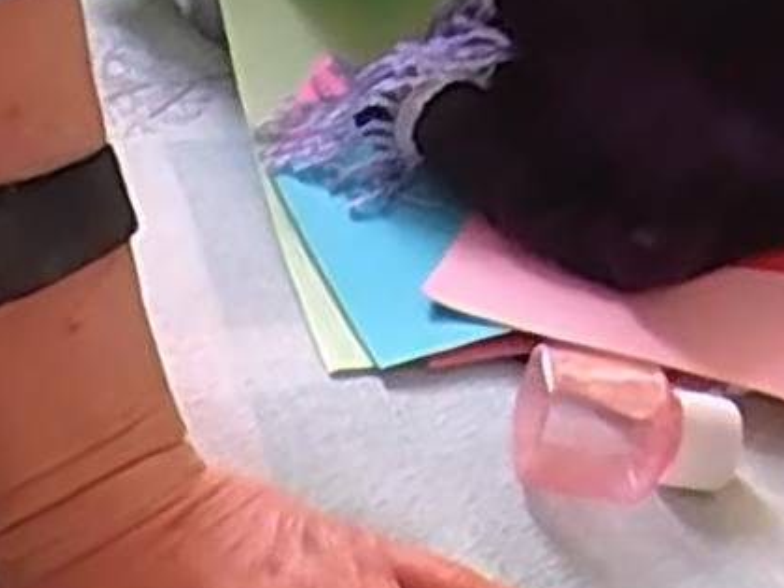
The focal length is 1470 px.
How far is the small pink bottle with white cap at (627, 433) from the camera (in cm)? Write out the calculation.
Endpoints: (513, 412), (740, 460)
True size ≈ 6.1 cm
Apparent size = sqrt((740 - 513)^2 + (460 - 412)^2) = 232 px
Distance = focal length * true size / apparent size = 1470 * 6.1 / 232 = 38.7 cm
